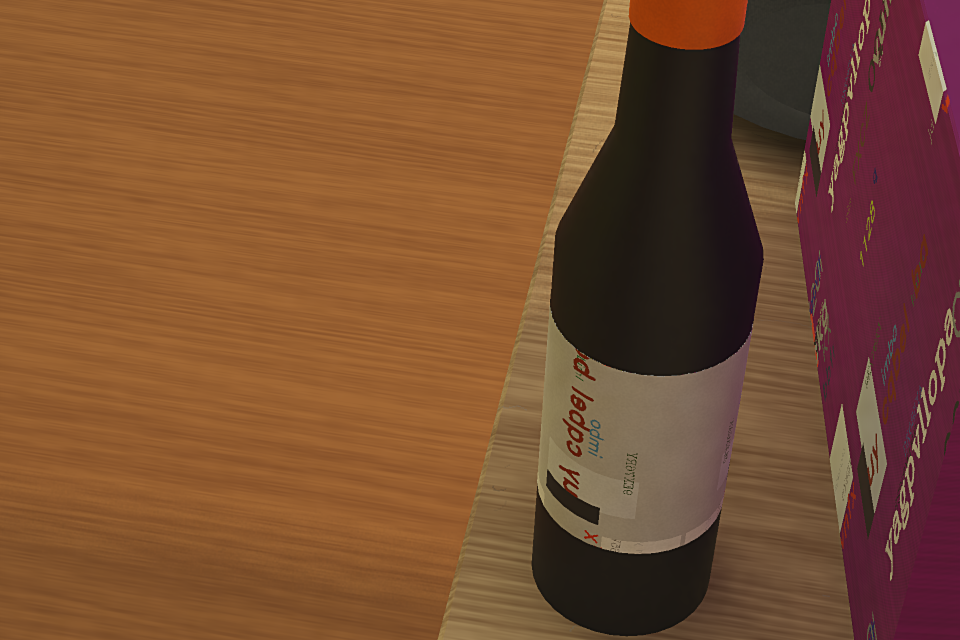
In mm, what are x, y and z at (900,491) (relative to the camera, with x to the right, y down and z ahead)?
(123, 50, 538)

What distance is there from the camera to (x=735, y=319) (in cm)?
51.7

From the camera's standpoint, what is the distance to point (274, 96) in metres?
2.06

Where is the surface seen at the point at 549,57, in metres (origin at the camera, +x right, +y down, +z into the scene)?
(0.081, -0.305, 2.133)

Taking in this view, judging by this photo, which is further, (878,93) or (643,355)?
(878,93)

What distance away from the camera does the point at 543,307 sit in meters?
0.72

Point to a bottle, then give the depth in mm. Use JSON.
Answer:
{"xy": [649, 335], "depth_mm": 510}

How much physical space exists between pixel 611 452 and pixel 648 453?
0.01 metres

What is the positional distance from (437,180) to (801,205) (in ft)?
3.98

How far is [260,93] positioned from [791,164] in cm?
133.6

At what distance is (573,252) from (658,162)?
40 mm

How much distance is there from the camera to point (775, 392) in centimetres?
68.4

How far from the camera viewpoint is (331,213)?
1.90m

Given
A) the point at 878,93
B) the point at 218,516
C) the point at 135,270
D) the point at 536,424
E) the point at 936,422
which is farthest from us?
the point at 135,270

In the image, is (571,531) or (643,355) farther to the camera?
(571,531)

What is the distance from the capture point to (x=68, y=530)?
156.0 cm

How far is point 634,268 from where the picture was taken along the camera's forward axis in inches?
19.72

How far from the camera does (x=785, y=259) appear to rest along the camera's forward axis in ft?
2.44
